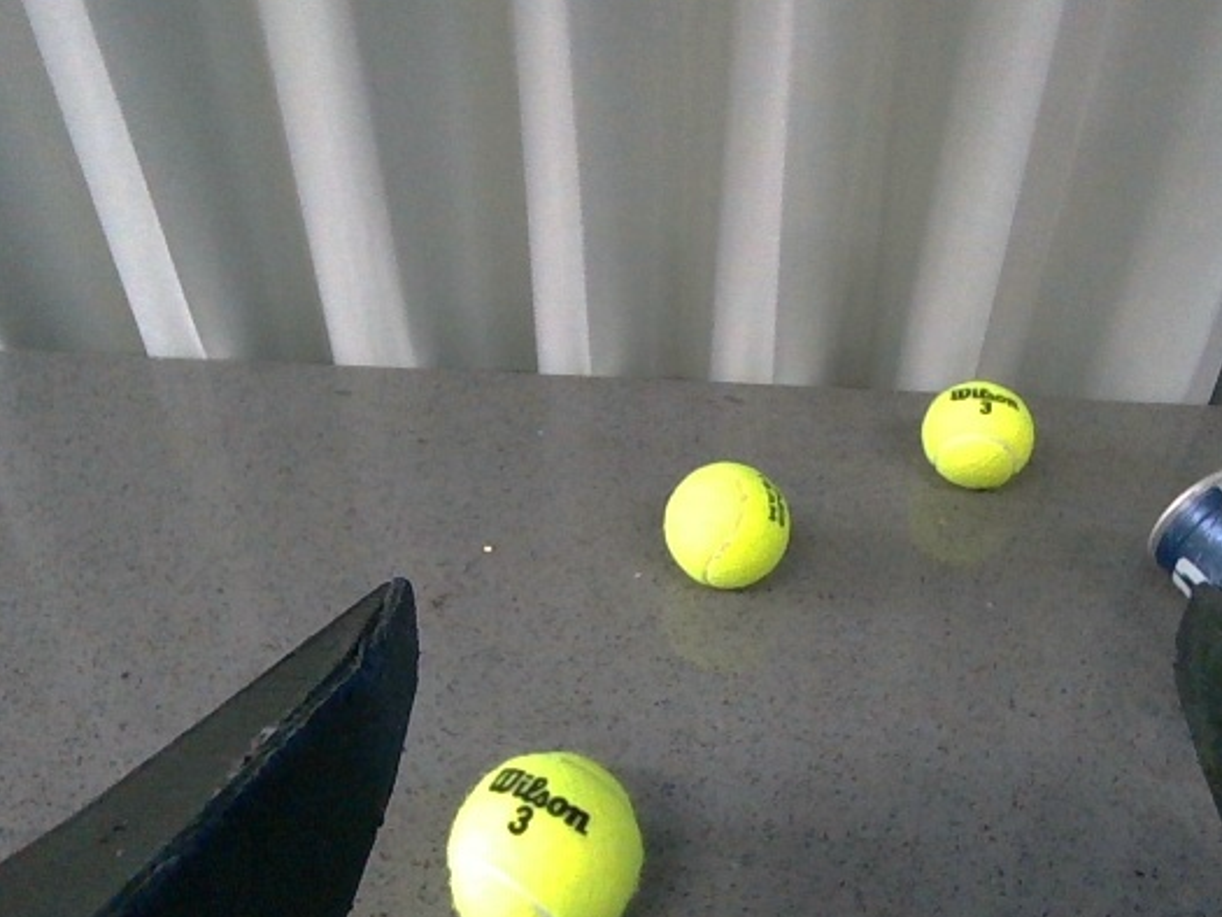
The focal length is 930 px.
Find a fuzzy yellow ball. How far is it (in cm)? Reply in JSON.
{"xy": [545, 857], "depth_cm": 30.1}
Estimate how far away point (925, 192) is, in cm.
63.8
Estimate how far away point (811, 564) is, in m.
0.528
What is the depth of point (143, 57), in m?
0.574
